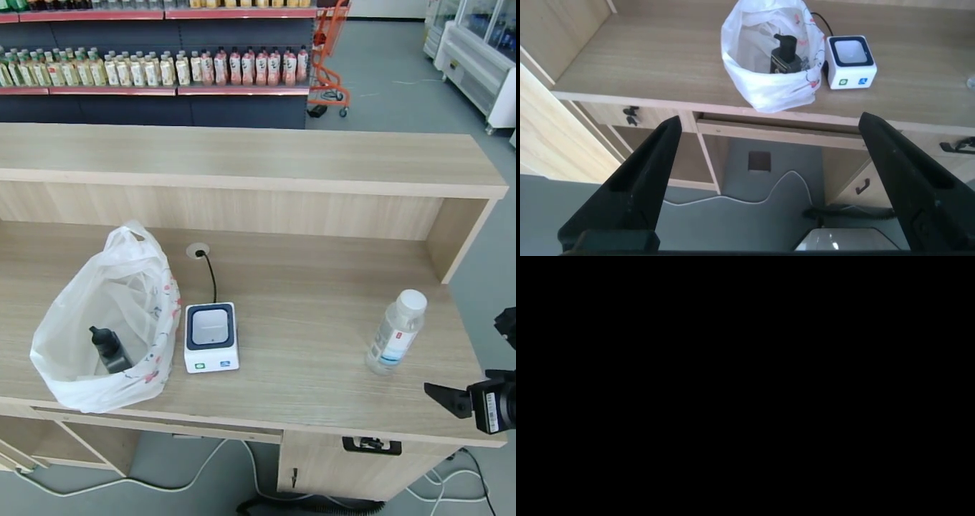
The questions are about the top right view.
Q1. What depth does the camera see the scanner at <851, 60> at?
(A) 273 mm
(B) 967 mm
(C) 514 mm
(D) 1820 mm
A1. (C)

Q2. Which one is farther, camera-wise: the spot at pixel <701, 207> or the spot at pixel <868, 91>?
(A) the spot at pixel <701, 207>
(B) the spot at pixel <868, 91>
A2. (A)

Q3. Between the spot at pixel <868, 91> and the scanner at <851, 60>, what's the distance?
(A) 129 mm
(B) 56 mm
(C) 85 mm
(D) 195 mm
A3. (C)

Q4. The spot at pixel <640, 46> is less than 1000 mm from camera, true?
(A) No
(B) Yes
A4. (B)

Q5. Say whether the spot at pixel <954, 193> is located less than 30 mm from the camera that shot this.
(A) No
(B) Yes
A5. (A)

Q6. If I'm looking through this camera, how far away is the spot at pixel <755, 85>?
(A) 274 mm
(B) 431 mm
A6. (B)

